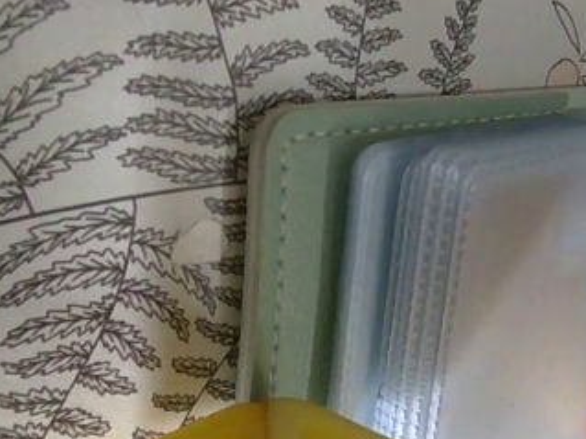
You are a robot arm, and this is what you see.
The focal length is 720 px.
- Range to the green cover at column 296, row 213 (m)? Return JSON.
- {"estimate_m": 0.088}
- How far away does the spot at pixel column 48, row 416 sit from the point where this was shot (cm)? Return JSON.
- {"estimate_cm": 8.2}
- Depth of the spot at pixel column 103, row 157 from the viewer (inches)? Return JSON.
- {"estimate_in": 3.0}
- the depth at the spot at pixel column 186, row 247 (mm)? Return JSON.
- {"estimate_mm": 86}
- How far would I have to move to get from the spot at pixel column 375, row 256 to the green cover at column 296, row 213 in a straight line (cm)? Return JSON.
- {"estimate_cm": 1.2}
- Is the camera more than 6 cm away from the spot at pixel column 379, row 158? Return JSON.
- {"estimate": true}
